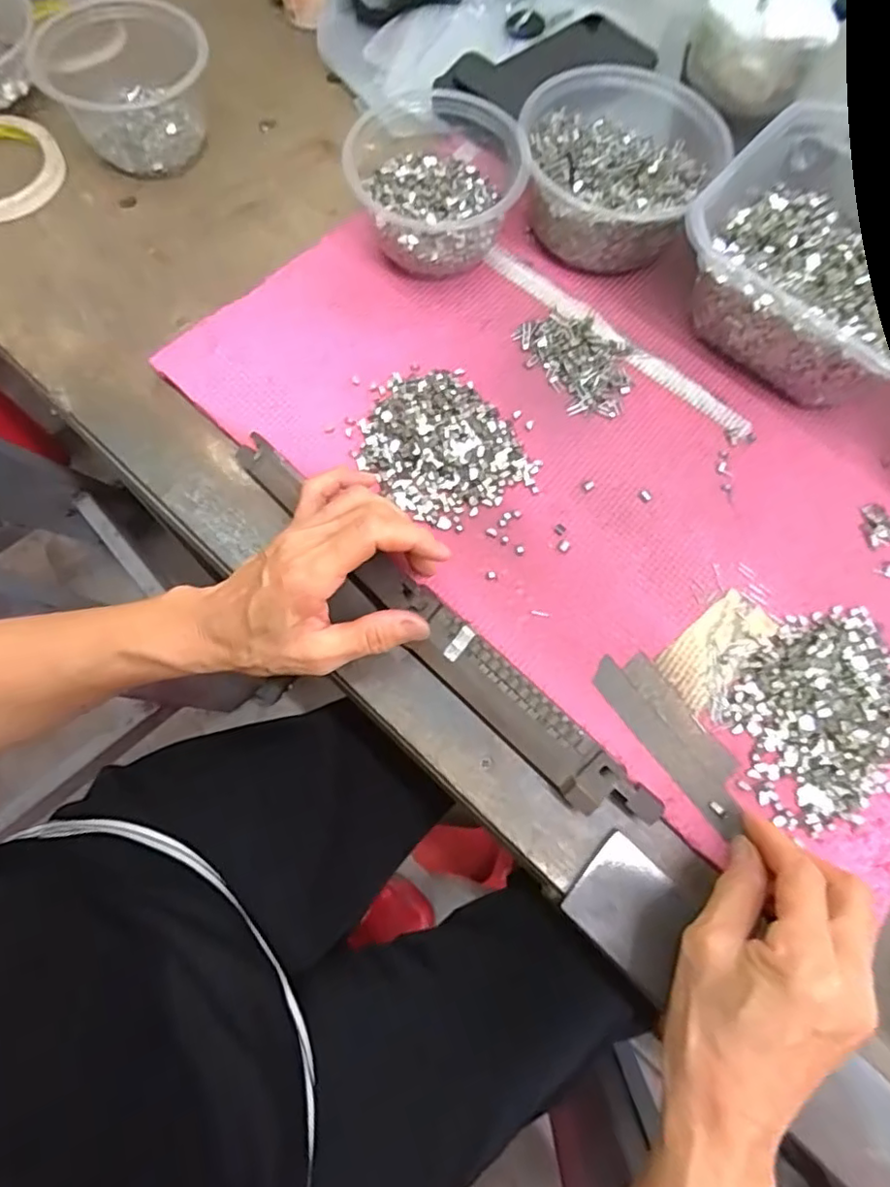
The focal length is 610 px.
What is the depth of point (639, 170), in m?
0.398
